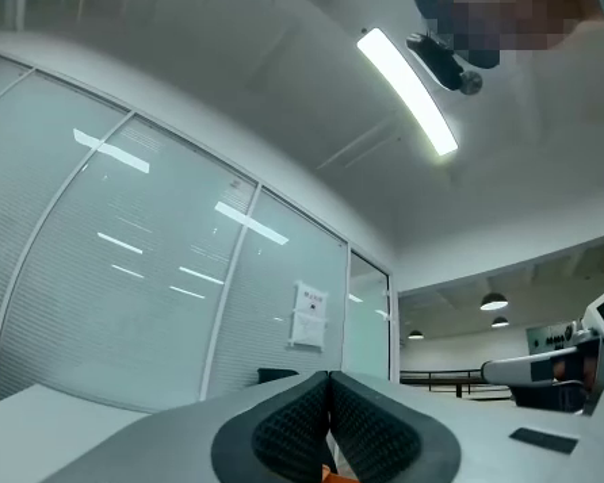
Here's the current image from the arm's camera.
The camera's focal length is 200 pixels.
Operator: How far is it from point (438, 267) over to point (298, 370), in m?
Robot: 2.454
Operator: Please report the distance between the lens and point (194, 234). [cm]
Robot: 135.1
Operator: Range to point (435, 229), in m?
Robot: 2.963
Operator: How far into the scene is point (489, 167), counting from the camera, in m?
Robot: 2.495
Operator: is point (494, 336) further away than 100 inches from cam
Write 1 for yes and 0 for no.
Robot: 1
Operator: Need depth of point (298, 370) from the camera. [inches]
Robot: 55.9
